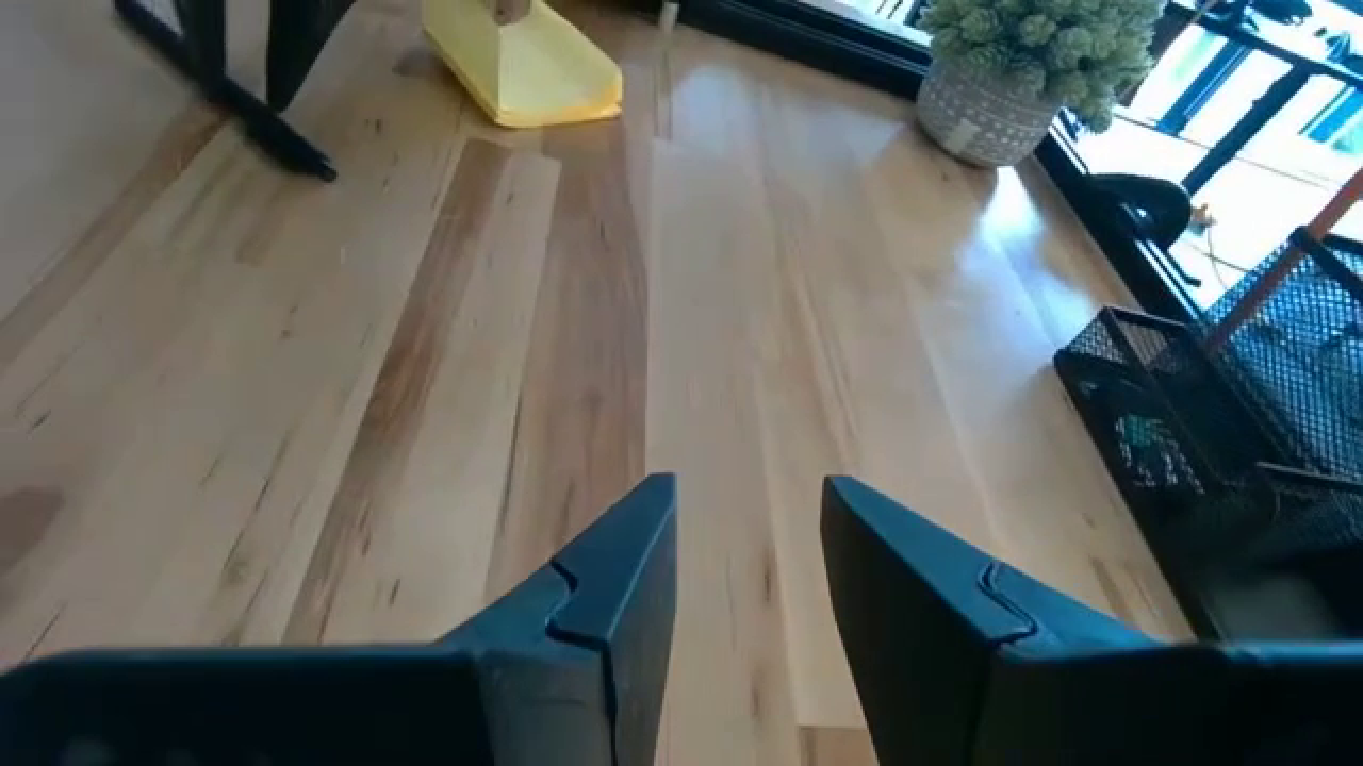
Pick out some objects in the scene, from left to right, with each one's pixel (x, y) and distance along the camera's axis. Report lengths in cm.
- potted green plant: [1002, 71], 42.6 cm
- black mesh desk organizer: [1238, 462], 29.5 cm
- black stand: [1270, 103], 267.8 cm

